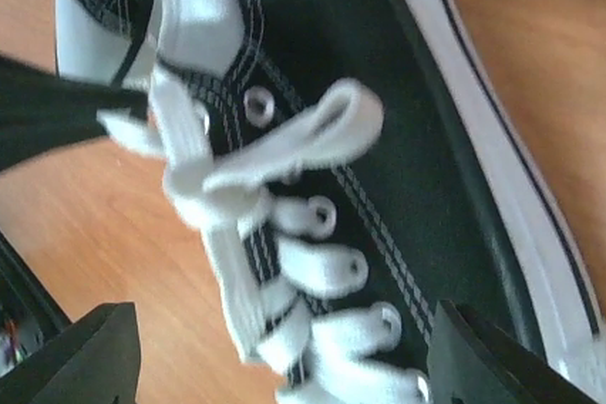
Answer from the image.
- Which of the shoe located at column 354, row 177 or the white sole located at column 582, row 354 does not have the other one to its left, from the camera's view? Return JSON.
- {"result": "the shoe"}
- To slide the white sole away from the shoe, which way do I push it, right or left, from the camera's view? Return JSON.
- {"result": "right"}
